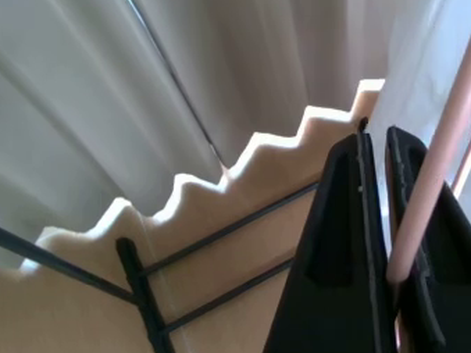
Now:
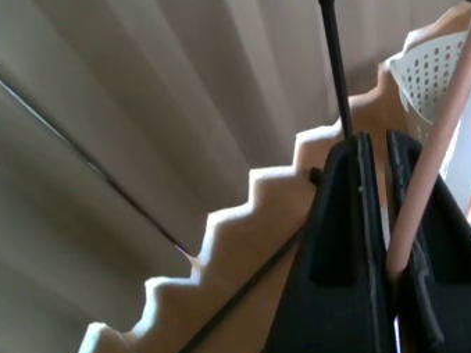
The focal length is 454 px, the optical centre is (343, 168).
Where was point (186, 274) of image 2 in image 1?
[215, 181]
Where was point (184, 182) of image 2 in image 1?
[239, 95]
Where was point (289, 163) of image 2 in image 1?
[344, 106]
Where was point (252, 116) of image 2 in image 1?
[324, 50]
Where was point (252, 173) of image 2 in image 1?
[305, 105]
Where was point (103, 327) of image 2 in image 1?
[127, 204]
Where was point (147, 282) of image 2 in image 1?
[178, 177]
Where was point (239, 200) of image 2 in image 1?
[285, 127]
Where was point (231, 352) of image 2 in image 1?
[235, 266]
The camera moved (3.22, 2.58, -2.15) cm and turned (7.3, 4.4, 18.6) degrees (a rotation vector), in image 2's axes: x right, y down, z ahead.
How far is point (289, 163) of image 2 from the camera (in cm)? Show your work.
Same point in image 1: (344, 106)
Lens distortion: small
Without the rotation = (344, 106) rotated by (-7.3, -4.4, -18.6) degrees = (299, 172)
Shift in x = 299 - 289 = 10 px
Pixels from centre = 299 - 343 = -44 px
Depth = (focal length * move right - pixels from centre * move ahead) / shift = (454 * 3.22 - (-44) * (-2.15)) / 10 = (1461.88 - 94.6) / 10 = 1367.28 / 10 = 136.7 cm
